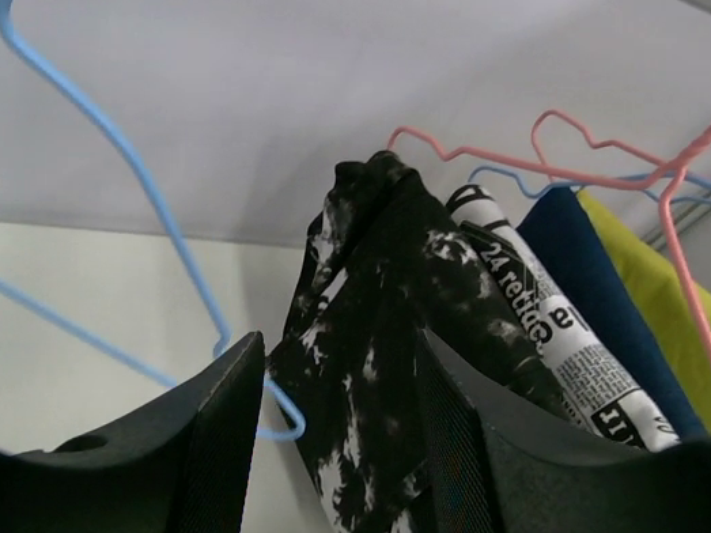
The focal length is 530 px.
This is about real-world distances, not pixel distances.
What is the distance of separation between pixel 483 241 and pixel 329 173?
268 mm

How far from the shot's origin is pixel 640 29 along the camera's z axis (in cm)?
57.0

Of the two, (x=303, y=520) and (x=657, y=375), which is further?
(x=303, y=520)

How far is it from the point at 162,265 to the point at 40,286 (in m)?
0.125

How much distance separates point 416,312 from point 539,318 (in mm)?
86

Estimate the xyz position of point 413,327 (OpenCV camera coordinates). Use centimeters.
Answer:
(3.8, 3.9, 34.5)

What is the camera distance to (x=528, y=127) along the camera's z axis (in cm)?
64.1

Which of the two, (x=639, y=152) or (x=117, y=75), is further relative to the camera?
(x=639, y=152)

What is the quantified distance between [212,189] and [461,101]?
29.2 cm

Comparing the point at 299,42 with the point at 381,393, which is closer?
the point at 381,393

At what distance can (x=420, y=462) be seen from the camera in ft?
1.093

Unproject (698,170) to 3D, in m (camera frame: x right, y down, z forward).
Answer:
(0.519, -0.145, 0.813)

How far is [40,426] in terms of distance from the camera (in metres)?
0.449

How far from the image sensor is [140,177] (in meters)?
0.543

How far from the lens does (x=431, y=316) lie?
0.331 metres

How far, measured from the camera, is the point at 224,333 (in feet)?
1.873

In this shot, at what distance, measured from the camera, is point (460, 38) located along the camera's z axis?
1.710 feet
